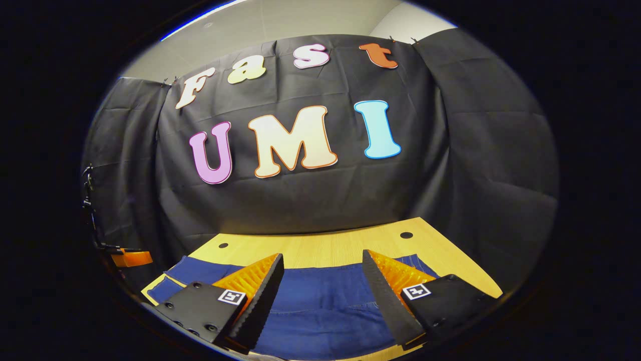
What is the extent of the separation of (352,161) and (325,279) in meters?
0.471

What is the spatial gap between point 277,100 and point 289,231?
2.134 feet

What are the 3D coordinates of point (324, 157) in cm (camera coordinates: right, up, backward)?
(1.4, 11.7, -59.7)

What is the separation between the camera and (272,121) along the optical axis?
58.5 centimetres

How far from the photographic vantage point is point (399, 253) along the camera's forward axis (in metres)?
0.427

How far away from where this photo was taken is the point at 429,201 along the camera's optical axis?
61.4 cm

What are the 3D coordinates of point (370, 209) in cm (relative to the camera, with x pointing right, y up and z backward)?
(20.4, -11.6, -62.8)

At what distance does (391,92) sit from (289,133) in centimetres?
50.4

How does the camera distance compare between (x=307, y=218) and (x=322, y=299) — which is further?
(x=307, y=218)

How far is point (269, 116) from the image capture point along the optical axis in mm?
584

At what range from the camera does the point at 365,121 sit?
0.574 meters

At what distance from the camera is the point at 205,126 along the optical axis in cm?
59.8

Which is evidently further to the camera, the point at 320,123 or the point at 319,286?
the point at 320,123

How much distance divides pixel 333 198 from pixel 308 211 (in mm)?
117

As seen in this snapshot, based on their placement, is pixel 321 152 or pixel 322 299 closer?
pixel 322 299

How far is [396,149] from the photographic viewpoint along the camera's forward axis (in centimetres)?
58.2

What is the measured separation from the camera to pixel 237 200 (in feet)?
2.109

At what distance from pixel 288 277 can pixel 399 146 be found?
673 millimetres

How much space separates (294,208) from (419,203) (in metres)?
0.557

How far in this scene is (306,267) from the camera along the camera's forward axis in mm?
448

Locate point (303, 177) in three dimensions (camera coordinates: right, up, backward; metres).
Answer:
(-0.066, 0.029, -0.613)
